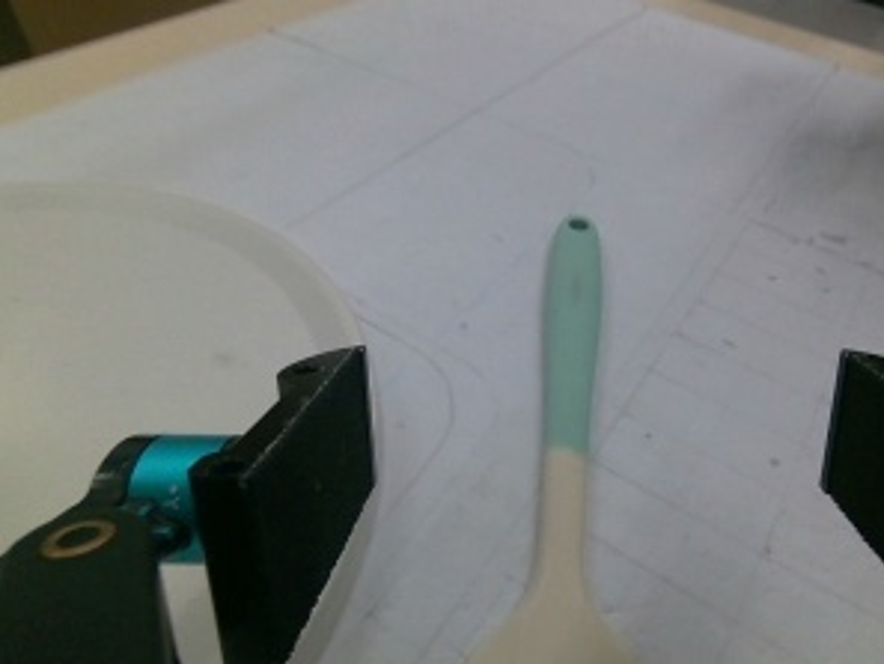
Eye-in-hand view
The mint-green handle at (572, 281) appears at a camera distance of 22 cm.
